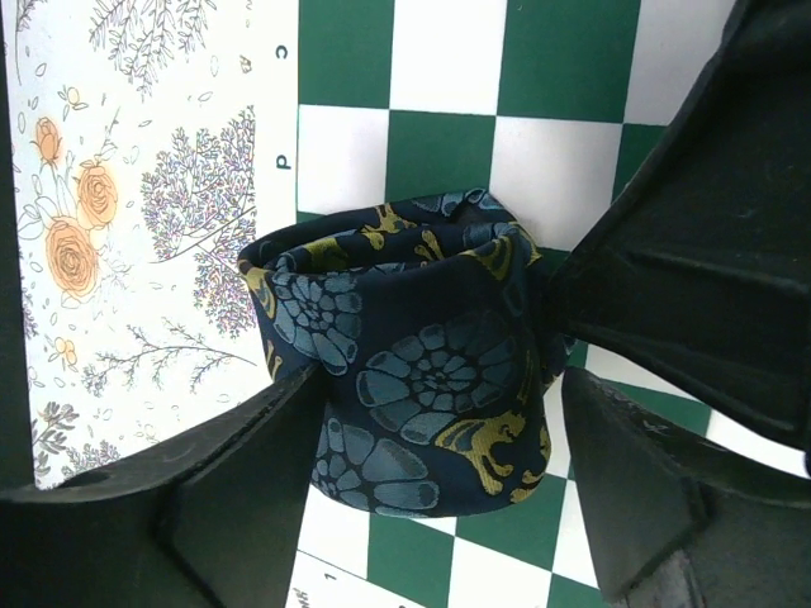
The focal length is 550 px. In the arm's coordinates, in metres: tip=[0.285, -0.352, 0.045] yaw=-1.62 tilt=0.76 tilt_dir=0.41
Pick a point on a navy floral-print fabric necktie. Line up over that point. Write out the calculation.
Navy floral-print fabric necktie: at (398, 285)
Where the gripper would land: (443, 378)
Gap right in the picture ≈ 0.001 m
Gap up in the picture ≈ 0.030 m
Picture right, in the arm's axes = (cos(yaw), sin(yaw)) = (cos(-1.62), sin(-1.62)) = (-0.049, -0.999)
Picture up, in the arm's axes = (-sin(yaw), cos(yaw)) = (0.999, -0.049)
Move = gap right * picture right + gap up * picture up = 0.001 * (-0.049, -0.999) + 0.030 * (0.999, -0.049) = (0.030, -0.002) m
Goal = tip + move = (0.285, -0.352) + (0.030, -0.002) = (0.315, -0.354) m
Distance to move = sqrt(0.030^2 + (-0.002)^2) = 0.030 m
Lined up before moving (within 0.02 m)? 0.030 >= 0.02, so no
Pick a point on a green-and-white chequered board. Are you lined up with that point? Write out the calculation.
Green-and-white chequered board: at (513, 95)
Where the gripper would land: (443, 378)
Gap right in the picture ≈ 0.007 m
Gap up in the picture ≈ 0.078 m
Picture right, in the arm's axes = (cos(yaw), sin(yaw)) = (cos(-1.62), sin(-1.62)) = (-0.049, -0.999)
Picture up, in the arm's axes = (-sin(yaw), cos(yaw)) = (0.999, -0.049)
Move = gap right * picture right + gap up * picture up = 0.007 * (-0.049, -0.999) + 0.078 * (0.999, -0.049) = (0.078, -0.011) m
Goal = tip + move = (0.285, -0.352) + (0.078, -0.011) = (0.363, -0.363) m
Distance to move = sqrt(0.078^2 + (-0.011)^2) = 0.079 m
Lined up (within 0.02 m)? 0.079 >= 0.02, so no
